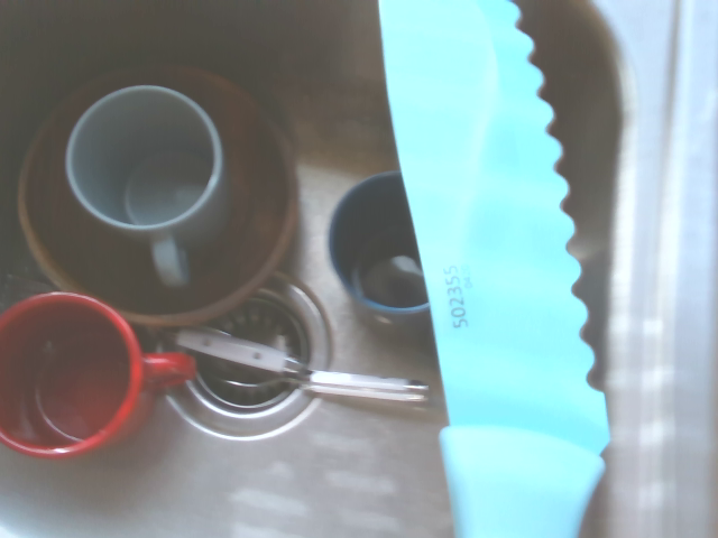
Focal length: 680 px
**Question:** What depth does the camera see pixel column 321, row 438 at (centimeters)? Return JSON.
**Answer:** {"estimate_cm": 45.9}

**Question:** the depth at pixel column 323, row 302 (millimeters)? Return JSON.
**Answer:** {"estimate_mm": 481}

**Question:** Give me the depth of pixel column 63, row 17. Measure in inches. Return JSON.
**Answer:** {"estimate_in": 17.9}

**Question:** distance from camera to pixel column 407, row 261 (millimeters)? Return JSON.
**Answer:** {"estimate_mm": 483}

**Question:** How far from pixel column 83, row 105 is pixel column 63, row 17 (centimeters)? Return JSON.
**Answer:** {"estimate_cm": 5.9}

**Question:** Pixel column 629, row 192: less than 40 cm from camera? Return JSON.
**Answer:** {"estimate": true}

